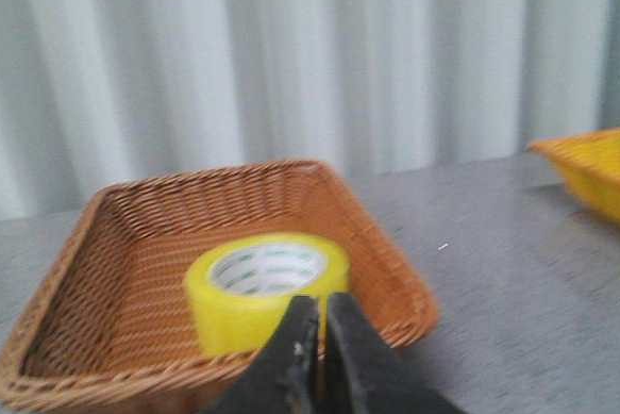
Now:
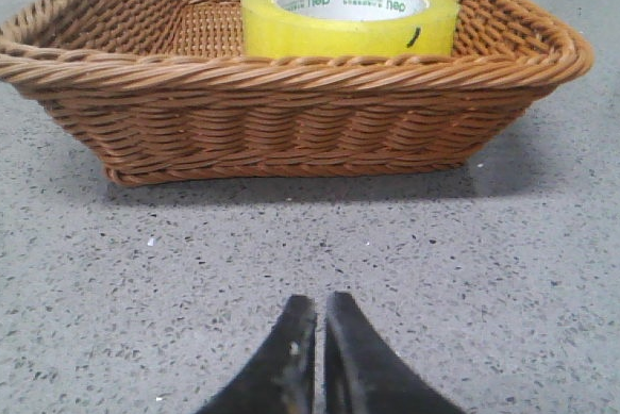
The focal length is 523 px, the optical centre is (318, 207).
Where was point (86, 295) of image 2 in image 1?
out of view
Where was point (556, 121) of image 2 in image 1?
[439, 324]
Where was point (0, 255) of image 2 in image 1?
out of view
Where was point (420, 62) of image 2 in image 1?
hidden
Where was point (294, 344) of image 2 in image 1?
on the gripper
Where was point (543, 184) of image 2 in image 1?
hidden
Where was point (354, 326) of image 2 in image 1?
on the gripper
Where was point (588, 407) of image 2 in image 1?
out of view
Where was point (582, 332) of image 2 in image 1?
out of view
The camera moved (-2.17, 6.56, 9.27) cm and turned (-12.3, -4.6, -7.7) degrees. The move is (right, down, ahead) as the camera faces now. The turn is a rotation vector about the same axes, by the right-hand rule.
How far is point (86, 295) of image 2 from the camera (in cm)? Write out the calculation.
Same point in image 1: out of view, so can't triangulate
Estimated depth ≈ 18.5 cm
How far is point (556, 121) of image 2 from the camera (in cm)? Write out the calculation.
Same point in image 1: (439, 324)
Lens distortion: small
Without the rotation = (439, 324) rotated by (12.3, 4.6, 7.7) degrees = (471, 229)
Shift in y = 229 - 121 = 108 px
Pixels from centre = 229 - 207 = 22 px
Depth = (focal length * move down - pixels from centre * move ahead) / shift = (523 * 6.56 - 22 * 9.27) / 108 = (3430.88 - 203.94) / 108 = 3226.94 / 108 = 29.9 cm
